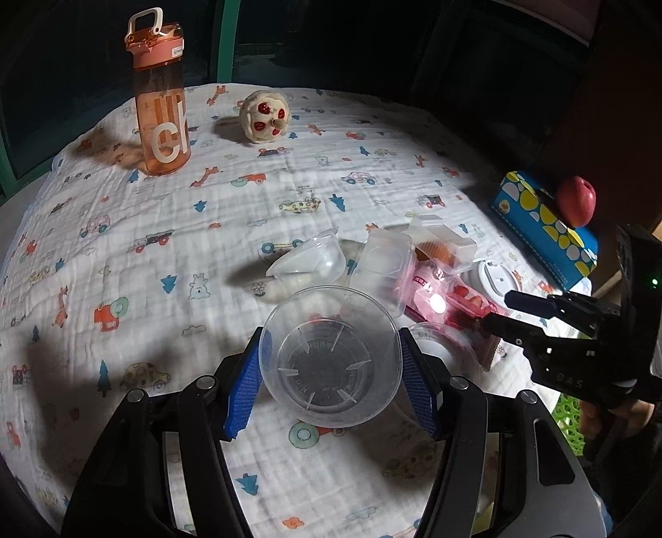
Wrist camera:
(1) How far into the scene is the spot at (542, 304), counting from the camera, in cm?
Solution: approx. 17 cm
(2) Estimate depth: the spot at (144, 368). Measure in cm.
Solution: approx. 15 cm
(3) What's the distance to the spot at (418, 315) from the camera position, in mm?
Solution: approx. 231 mm
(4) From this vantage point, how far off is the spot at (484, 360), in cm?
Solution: approx. 20 cm
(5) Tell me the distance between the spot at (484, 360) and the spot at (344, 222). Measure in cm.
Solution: approx. 21 cm
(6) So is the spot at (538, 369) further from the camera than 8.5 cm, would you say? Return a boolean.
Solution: true
